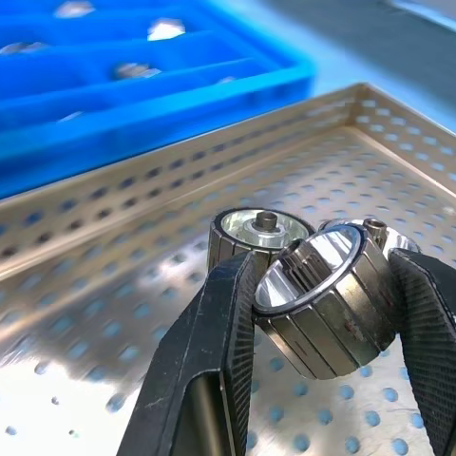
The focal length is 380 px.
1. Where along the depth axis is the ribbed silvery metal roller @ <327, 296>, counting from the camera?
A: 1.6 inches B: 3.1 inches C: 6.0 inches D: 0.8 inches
B
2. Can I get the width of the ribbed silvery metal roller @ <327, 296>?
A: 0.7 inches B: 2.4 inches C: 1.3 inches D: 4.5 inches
C
